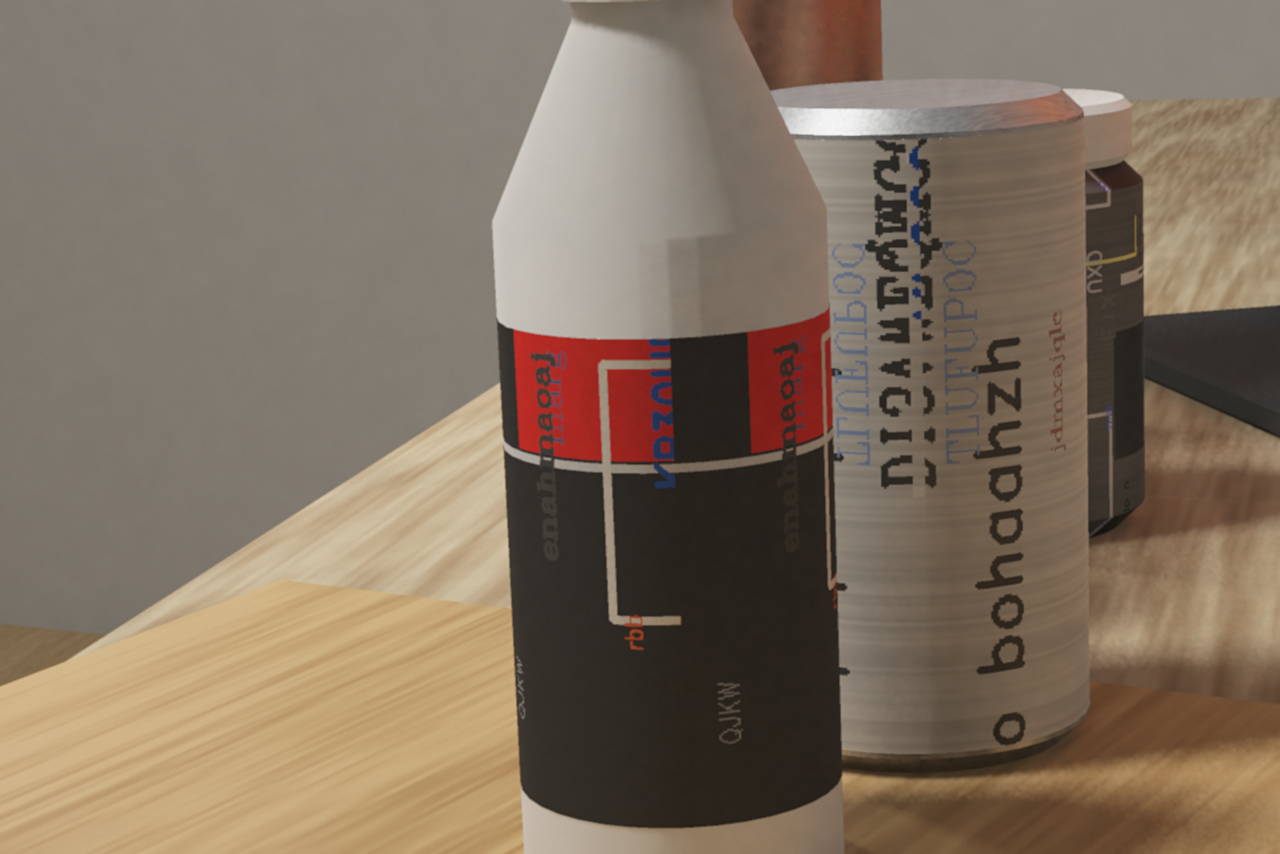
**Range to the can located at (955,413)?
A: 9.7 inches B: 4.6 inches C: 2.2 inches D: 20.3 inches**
D

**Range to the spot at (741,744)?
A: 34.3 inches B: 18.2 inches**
B

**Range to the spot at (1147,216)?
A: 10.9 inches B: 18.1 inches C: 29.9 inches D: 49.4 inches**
D

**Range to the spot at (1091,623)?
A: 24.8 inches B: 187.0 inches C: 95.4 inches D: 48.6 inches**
A

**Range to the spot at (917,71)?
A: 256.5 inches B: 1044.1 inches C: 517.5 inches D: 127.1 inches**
D

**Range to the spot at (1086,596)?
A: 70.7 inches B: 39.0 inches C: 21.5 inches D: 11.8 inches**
C

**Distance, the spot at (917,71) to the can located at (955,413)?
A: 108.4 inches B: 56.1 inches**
A

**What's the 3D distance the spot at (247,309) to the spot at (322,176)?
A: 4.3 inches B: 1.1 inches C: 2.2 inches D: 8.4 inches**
D

